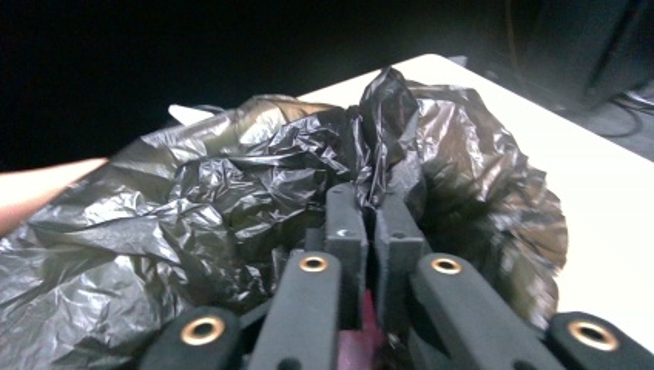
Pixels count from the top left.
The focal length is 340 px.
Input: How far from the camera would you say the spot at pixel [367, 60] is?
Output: 109.2 cm or so.
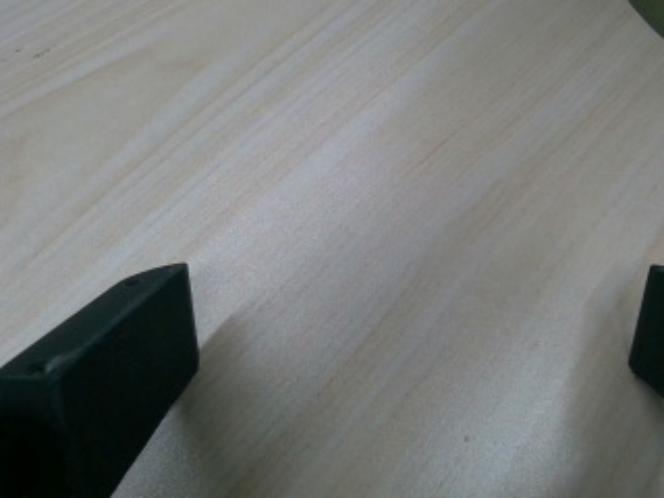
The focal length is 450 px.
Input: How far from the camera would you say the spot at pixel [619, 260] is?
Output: 10.6 cm or so.
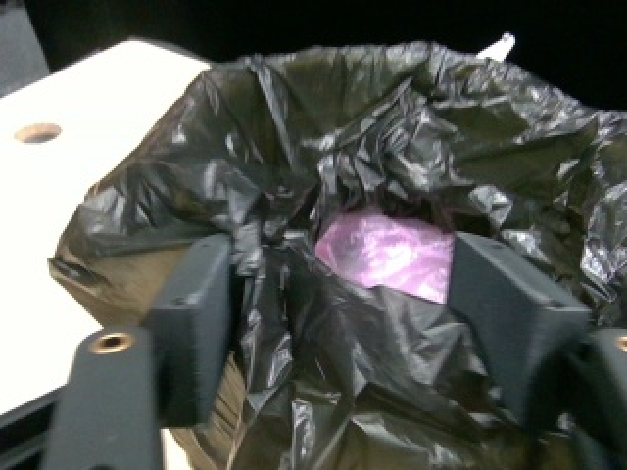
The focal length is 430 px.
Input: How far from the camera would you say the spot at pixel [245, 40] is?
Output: 161.7 cm or so.
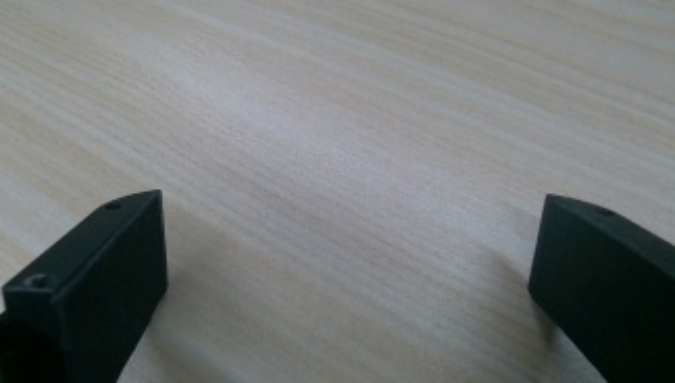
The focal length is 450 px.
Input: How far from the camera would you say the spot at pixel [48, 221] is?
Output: 11.1 cm or so.
